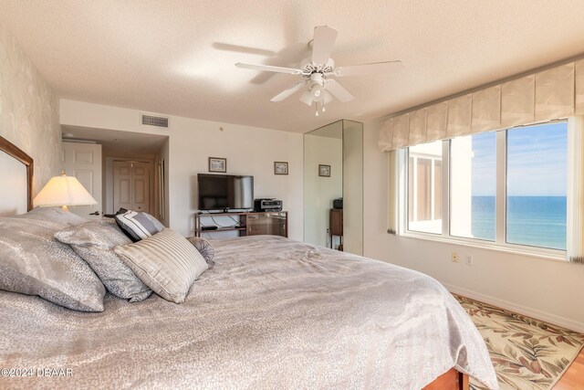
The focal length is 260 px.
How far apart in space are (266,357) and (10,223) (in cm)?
108

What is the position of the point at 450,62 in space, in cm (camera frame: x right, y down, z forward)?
(143, -119, 238)

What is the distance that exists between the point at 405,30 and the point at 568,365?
2.61 meters

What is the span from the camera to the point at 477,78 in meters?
2.69

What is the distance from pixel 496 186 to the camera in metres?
2.91

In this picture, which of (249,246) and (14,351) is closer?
(14,351)

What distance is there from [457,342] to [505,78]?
277 cm

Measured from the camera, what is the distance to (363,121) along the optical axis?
4375 millimetres

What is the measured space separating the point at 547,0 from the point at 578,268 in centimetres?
218

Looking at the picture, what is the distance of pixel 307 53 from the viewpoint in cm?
215

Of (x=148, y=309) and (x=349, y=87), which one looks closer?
(x=148, y=309)

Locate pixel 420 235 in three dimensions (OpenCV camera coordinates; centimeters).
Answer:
(181, 57, 371)

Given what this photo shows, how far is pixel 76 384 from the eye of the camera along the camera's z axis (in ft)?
1.98

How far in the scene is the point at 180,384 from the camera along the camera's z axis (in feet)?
2.17

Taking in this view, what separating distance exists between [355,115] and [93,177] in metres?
4.21

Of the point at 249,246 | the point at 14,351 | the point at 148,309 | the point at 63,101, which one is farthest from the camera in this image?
the point at 63,101

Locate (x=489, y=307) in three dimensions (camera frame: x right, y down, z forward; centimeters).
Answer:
(209, 119, 279)

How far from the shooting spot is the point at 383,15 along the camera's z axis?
176cm

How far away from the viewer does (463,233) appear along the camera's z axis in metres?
3.29

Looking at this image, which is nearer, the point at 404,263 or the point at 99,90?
the point at 99,90

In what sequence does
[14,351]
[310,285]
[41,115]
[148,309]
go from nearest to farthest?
[14,351], [148,309], [310,285], [41,115]

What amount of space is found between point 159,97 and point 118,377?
3268 mm

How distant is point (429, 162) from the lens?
12.2 ft
